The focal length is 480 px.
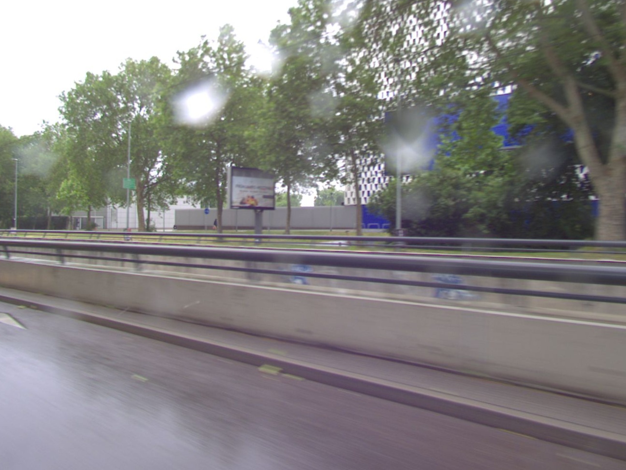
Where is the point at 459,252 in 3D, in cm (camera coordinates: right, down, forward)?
(361, 41, 1215)

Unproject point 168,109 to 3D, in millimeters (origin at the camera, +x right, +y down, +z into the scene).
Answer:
(-10750, -9061, 34920)

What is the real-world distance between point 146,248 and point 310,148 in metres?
12.1

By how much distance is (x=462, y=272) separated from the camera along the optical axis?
1213 cm

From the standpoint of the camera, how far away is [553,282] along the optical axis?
1100 cm

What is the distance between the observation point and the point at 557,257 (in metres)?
10.9

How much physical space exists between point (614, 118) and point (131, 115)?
43305mm

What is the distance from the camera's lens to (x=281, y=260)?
610 inches

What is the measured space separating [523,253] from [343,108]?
1878 cm

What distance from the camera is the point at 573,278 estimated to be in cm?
1078

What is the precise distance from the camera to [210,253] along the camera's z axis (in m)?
17.5

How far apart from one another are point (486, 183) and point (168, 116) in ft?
77.2

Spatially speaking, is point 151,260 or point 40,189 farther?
point 40,189

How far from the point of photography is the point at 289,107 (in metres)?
29.6

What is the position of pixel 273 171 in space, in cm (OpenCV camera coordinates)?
(-288, -445, 3435)

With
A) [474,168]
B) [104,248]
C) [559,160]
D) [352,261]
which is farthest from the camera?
[474,168]

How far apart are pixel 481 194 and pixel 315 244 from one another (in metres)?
22.9

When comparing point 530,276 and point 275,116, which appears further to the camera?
point 275,116

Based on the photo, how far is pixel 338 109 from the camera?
27.0 metres

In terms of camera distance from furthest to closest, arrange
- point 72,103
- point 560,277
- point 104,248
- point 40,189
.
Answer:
point 40,189
point 72,103
point 104,248
point 560,277

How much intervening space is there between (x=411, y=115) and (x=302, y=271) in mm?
18397

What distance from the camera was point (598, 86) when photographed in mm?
26999

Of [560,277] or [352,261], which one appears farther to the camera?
[352,261]
